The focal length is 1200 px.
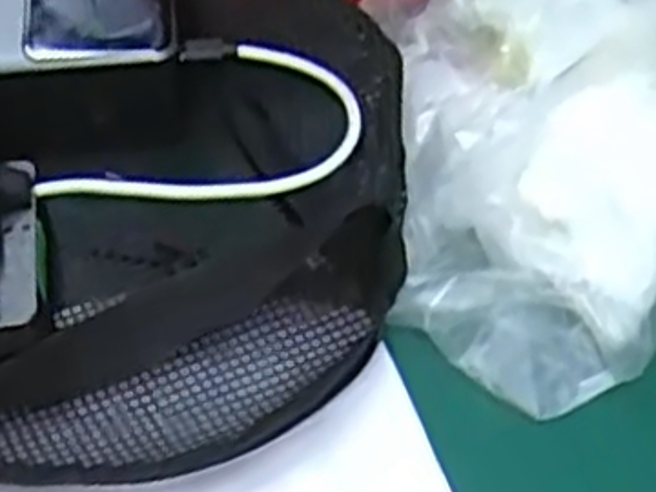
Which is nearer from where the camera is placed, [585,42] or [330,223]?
[330,223]

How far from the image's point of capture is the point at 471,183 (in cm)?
40.5

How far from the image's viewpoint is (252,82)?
459 mm

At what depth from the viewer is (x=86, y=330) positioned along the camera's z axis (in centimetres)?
39.5

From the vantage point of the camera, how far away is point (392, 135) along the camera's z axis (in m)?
0.430

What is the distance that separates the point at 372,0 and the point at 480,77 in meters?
0.058

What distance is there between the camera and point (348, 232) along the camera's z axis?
1.316ft

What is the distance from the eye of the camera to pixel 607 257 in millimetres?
404

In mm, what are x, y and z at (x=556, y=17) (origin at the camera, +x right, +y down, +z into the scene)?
(84, -84, 438)

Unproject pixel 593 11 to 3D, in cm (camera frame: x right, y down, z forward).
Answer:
(9.7, -8.6, 43.6)

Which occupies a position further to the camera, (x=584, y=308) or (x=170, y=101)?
(x=170, y=101)

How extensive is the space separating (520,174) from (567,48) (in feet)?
0.209

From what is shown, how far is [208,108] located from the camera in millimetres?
463

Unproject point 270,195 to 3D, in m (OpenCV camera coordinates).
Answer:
(-0.020, -0.017, 0.409)

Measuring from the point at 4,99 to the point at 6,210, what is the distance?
0.055m

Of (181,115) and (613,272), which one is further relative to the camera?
(181,115)

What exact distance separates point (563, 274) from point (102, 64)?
179mm

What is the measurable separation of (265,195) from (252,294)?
3.4 centimetres

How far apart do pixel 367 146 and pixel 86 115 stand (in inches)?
4.39

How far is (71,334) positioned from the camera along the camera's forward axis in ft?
1.290

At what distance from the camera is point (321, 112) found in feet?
1.475
